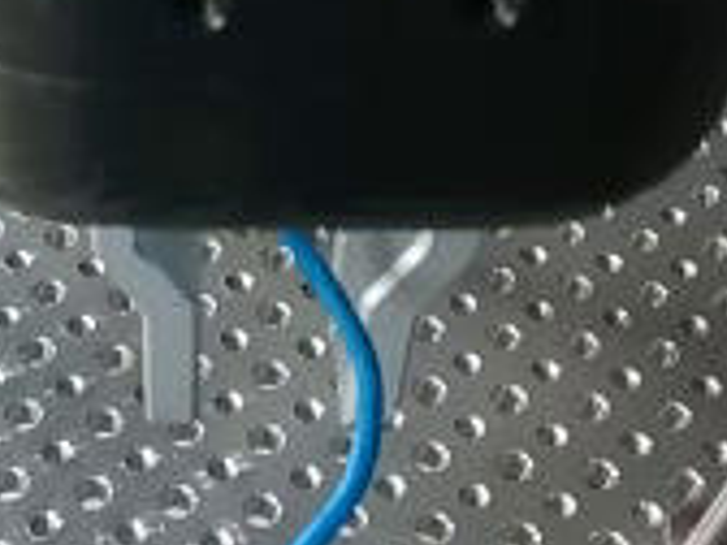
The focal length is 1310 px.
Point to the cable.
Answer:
[369,430]

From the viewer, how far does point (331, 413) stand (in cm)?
32.9

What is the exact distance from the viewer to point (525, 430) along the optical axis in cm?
33.4

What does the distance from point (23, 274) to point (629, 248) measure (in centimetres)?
16.8

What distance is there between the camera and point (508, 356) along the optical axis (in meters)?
0.349

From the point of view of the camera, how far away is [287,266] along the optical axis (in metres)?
0.358

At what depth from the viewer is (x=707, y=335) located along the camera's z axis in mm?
363

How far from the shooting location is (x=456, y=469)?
1.061ft

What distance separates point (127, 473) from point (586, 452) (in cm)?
11.2

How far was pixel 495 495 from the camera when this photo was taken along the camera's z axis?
0.320m

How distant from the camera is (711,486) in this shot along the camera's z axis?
330mm

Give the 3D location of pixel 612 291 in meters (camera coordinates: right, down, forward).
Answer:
(0.066, 0.006, 0.370)

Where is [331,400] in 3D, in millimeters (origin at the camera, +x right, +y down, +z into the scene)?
(-8, 32, 331)
